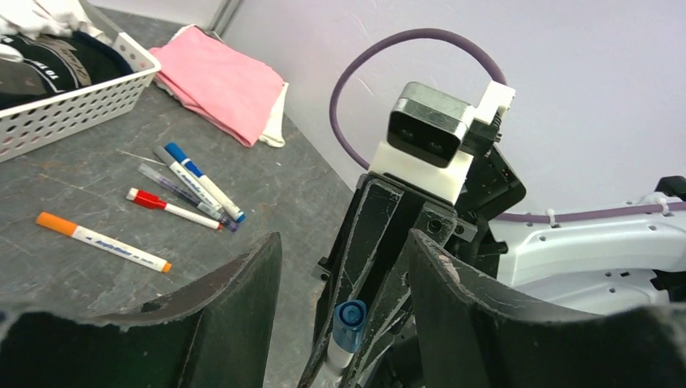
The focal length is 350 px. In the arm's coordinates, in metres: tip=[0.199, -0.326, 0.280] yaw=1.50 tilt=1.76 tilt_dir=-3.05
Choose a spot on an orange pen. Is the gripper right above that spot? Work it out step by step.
Orange pen: at (100, 240)
Where the gripper would land: below the image
Gap right in the image ≈ -0.104 m
Gap up in the image ≈ 0.138 m
Image right, in the arm's axes = (cos(yaw), sin(yaw)) = (cos(1.50), sin(1.50)) = (0.071, 0.997)
Image up, in the arm's axes = (-sin(yaw), cos(yaw)) = (-0.997, 0.071)
Move = gap right · image right + gap up · image up = -0.104 · (0.071, 0.997) + 0.138 · (-0.997, 0.071) = (-0.145, -0.094) m
New position = tip + move = (0.199, -0.326) + (-0.145, -0.094) = (0.054, -0.420) m
Distance to move = √((-0.145)² + (-0.094)²) = 0.173 m
Lined up (within 0.02 m)? 0.173 ≥ 0.02, so no
